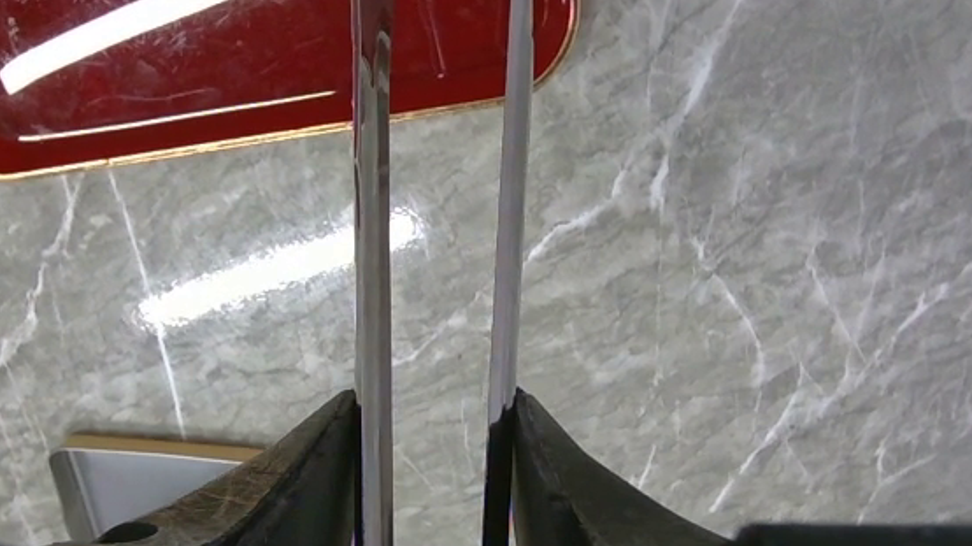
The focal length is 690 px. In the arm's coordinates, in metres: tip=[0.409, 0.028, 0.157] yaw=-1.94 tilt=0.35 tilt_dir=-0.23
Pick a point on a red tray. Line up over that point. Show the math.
Red tray: at (69, 35)
Spot straight below the gripper: (466, 188)
Offset right in the picture ≈ -0.142 m
Offset up in the picture ≈ 0.057 m
Picture right, in the arm's axes = (cos(yaw), sin(yaw)) = (cos(-1.94), sin(-1.94)) = (-0.361, -0.933)
Picture up, in the arm's axes = (-sin(yaw), cos(yaw)) = (0.933, -0.361)
Move = offset right × picture right + offset up × picture up = -0.142 × (-0.361, -0.933) + 0.057 × (0.933, -0.361) = (0.104, 0.112) m
Target = tip + move = (0.409, 0.028) + (0.104, 0.112) = (0.513, 0.140) m
Distance to move = √(0.104² + 0.112²) = 0.153 m
Lined up to begin with (within 0.02 m)? 0.153 ≥ 0.02, so no
